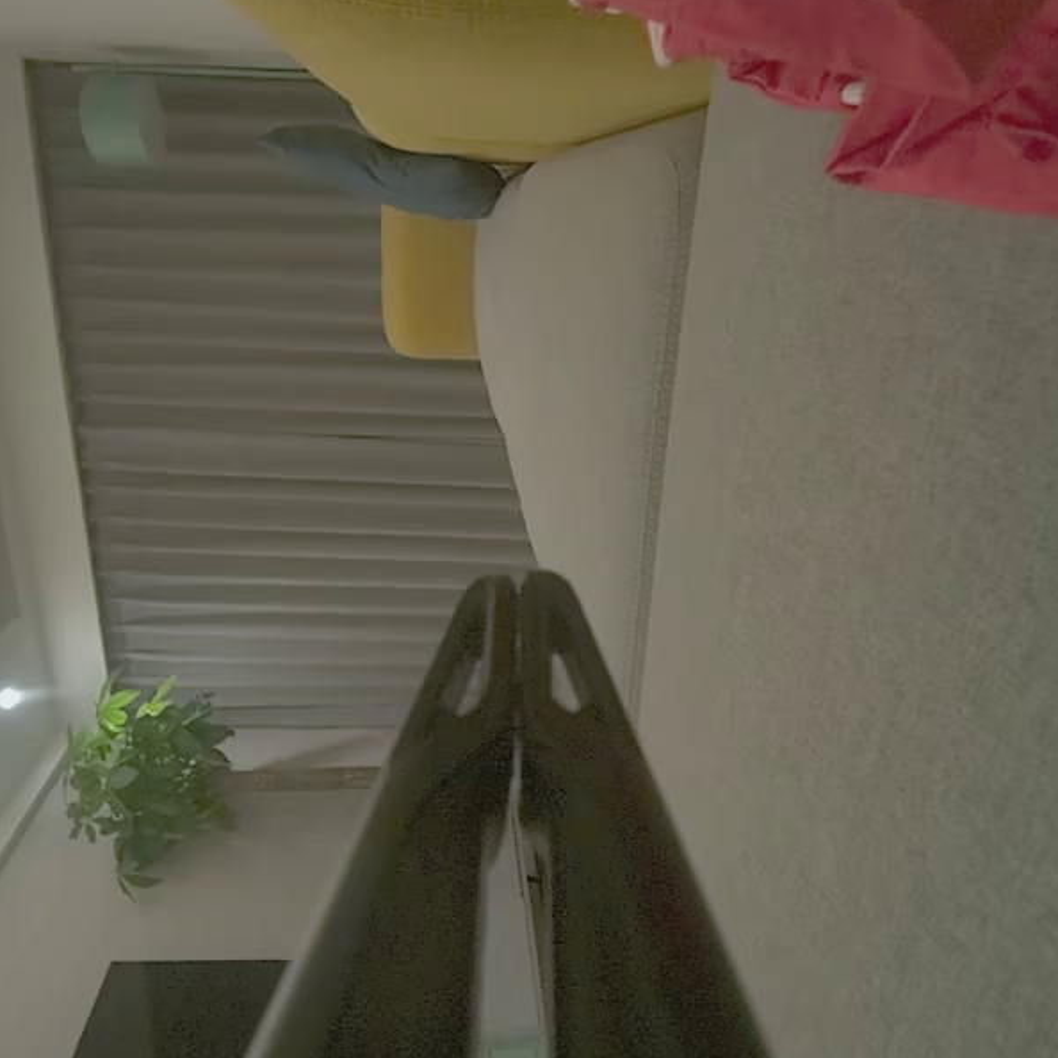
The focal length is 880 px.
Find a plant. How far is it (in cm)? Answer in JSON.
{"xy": [148, 766], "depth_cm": 355.4}
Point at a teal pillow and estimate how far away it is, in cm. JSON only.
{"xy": [442, 187], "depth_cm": 182.1}
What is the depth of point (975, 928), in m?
0.185
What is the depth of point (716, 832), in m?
0.330
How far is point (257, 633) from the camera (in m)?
4.285
